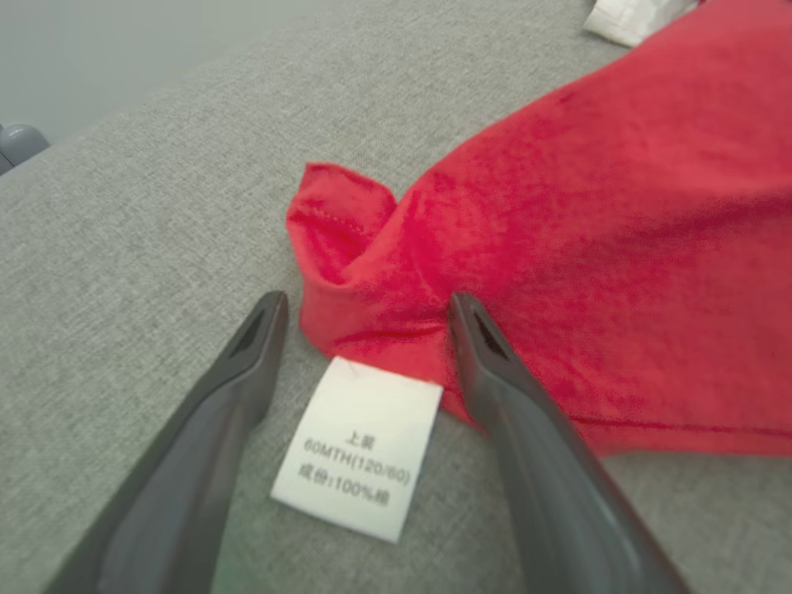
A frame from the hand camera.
Question: Width across the label, please.
Answer: Looks like 2.8 centimetres.

Question: How far does the label lie from the point of view of this shot?
Answer: Estimated at 8.5 centimetres.

